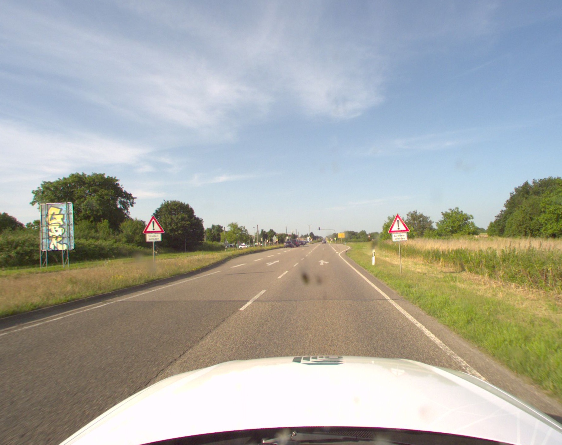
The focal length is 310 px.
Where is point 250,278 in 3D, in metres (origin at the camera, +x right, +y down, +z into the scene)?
(-1.16, 2.26, 12.60)

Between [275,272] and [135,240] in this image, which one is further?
[135,240]

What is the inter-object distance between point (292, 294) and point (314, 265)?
10.2 metres

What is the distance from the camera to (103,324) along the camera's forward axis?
5.93 meters

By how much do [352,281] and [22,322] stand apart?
883 cm

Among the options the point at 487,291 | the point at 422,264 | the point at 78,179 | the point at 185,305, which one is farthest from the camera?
the point at 78,179

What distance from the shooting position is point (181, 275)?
13595 mm

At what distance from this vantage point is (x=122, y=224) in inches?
2219

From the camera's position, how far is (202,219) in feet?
219

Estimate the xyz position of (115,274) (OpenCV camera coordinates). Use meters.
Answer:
(-5.69, 1.80, 11.27)

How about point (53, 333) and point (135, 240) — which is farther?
point (135, 240)

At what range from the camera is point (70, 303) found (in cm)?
778

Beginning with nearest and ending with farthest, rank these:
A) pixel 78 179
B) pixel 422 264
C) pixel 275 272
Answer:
pixel 275 272 → pixel 422 264 → pixel 78 179

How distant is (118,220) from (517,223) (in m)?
75.5

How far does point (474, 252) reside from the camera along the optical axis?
12888 millimetres

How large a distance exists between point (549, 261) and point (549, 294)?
108cm

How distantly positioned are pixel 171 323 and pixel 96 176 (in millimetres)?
66152

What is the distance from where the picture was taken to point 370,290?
866 centimetres

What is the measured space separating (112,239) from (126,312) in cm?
4504

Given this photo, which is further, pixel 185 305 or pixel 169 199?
pixel 169 199

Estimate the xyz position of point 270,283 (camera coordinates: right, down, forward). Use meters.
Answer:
(-0.31, 2.16, 10.86)

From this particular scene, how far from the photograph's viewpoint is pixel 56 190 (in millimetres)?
59967

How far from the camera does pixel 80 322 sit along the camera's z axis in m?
6.18
